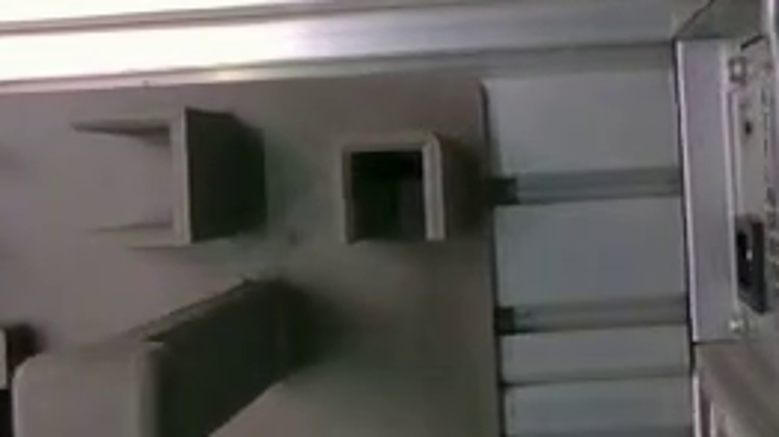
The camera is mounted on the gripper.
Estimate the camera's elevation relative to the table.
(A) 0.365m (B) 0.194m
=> A
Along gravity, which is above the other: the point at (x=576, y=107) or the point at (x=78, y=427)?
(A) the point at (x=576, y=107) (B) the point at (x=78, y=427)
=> B
